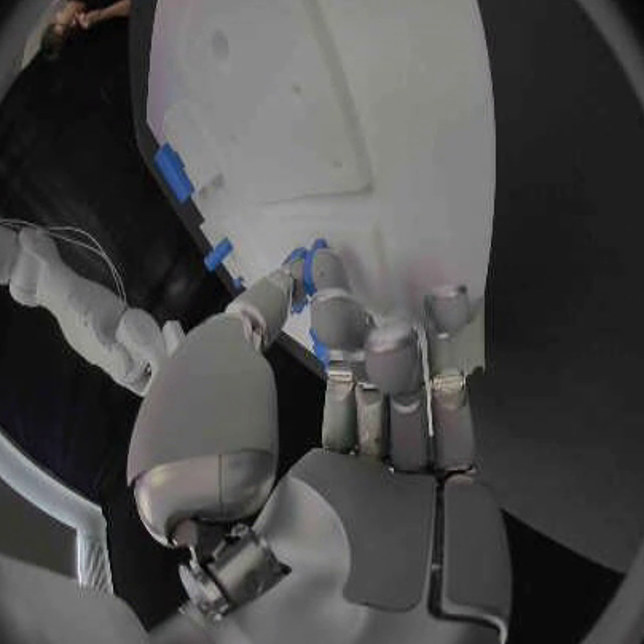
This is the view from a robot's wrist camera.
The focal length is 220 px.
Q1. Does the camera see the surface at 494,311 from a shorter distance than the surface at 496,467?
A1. Yep.

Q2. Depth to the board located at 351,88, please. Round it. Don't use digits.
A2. Seven centimetres.

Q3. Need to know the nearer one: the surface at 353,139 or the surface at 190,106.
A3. The surface at 353,139.

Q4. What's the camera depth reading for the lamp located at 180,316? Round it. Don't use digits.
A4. Lamp not found.

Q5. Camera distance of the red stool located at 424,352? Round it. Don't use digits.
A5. Not in the image.

